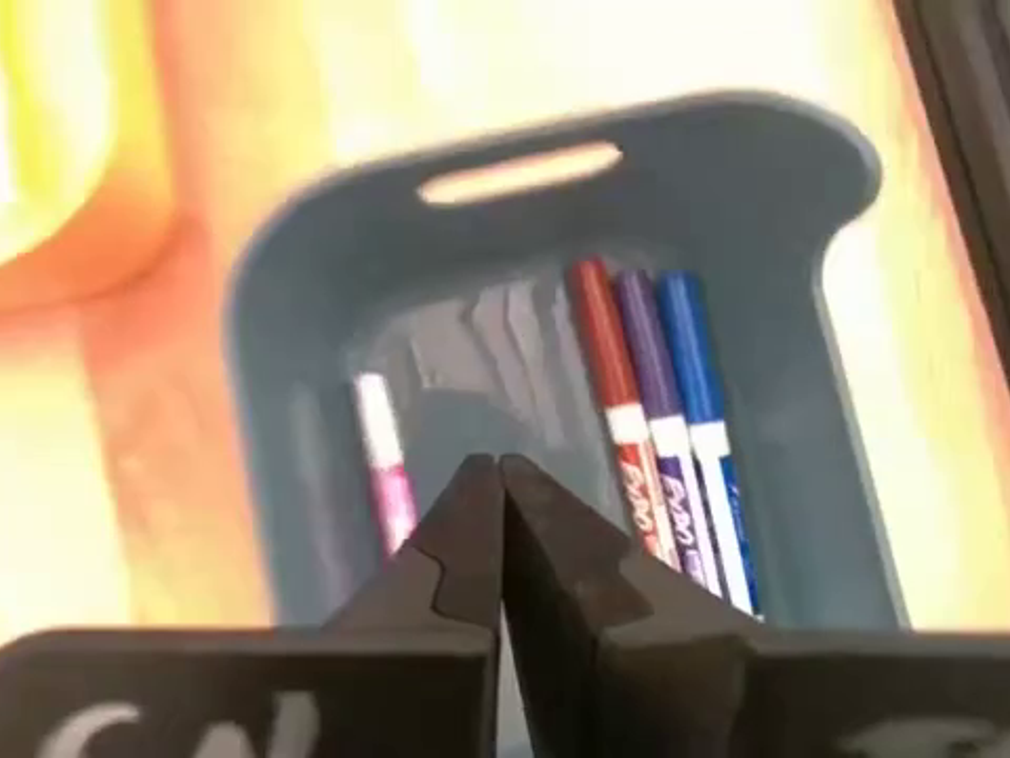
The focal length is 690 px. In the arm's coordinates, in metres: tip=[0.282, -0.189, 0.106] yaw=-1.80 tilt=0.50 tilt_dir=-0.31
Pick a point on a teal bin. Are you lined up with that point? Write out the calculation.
Teal bin: pixel (293, 316)
Spot straight below the gripper: (437, 480)
Offset right in the image ≈ -0.038 m
Offset up in the image ≈ 0.039 m
Image right, in the arm's axes = (cos(yaw), sin(yaw)) = (cos(-1.80), sin(-1.80)) = (-0.227, -0.974)
Image up, in the arm's axes = (-sin(yaw), cos(yaw)) = (0.974, -0.227)
Move = offset right × image right + offset up × image up = -0.038 × (-0.227, -0.974) + 0.039 × (0.974, -0.227) = (0.047, 0.028) m
Goal = tip + move = (0.282, -0.189) + (0.047, 0.028) = (0.329, -0.161) m
Distance to move = √(0.047² + 0.028²) = 0.055 m
Lined up (within 0.02 m)? 0.055 ≥ 0.02, so no
